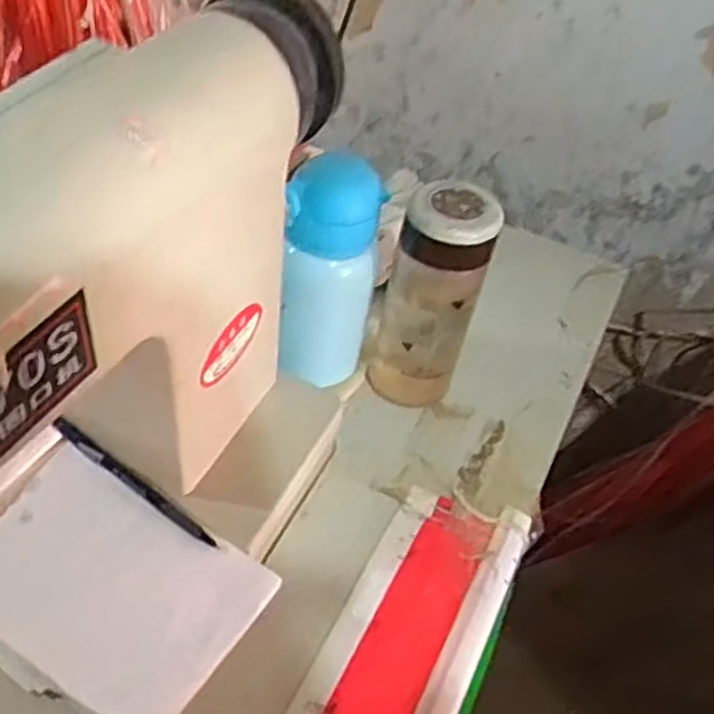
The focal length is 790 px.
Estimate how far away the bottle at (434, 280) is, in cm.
59.2
